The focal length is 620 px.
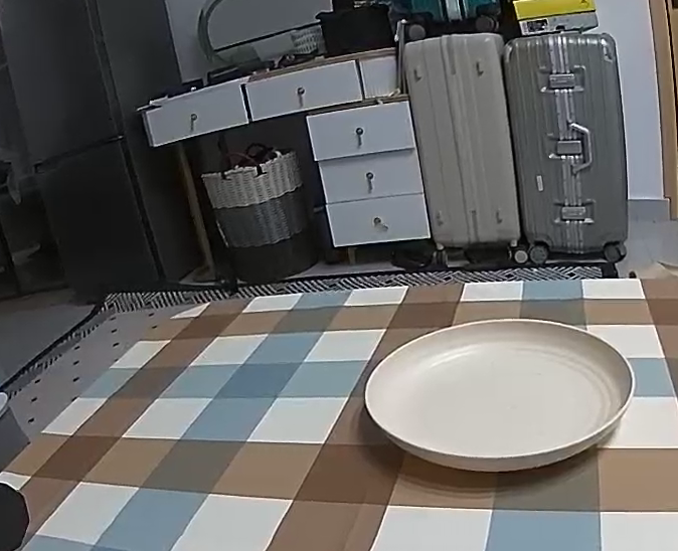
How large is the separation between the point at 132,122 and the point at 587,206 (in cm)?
162.2

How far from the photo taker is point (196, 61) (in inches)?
97.84

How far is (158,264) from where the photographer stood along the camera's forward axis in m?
2.326

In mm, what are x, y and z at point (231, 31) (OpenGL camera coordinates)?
(-439, 1017, -2377)

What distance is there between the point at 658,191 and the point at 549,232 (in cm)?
67.8

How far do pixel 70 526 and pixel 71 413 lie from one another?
193mm

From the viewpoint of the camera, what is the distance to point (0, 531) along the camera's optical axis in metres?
0.133

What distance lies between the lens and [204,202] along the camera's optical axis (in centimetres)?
235.3

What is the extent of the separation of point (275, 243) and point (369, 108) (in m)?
0.592

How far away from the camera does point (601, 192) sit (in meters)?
1.773

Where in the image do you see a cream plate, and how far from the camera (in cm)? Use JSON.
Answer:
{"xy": [500, 393], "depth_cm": 44.3}

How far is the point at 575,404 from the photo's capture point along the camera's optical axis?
1.348 feet

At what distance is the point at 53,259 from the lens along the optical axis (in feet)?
8.687

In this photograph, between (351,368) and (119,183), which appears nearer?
(351,368)

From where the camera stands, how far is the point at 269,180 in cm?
212.1

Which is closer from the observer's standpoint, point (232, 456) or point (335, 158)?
point (232, 456)

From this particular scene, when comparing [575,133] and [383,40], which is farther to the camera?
[383,40]

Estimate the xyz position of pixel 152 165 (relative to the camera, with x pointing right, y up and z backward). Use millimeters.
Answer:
(-710, 445, -2285)
